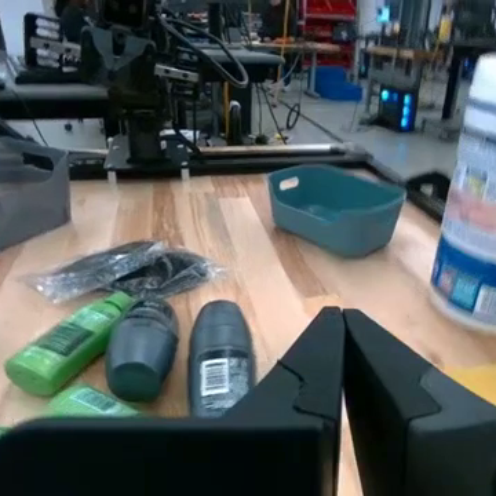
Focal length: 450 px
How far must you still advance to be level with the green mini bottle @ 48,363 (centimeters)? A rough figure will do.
15

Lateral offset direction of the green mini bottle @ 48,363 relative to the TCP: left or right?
left

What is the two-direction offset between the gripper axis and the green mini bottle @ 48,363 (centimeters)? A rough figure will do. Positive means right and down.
-17, 11

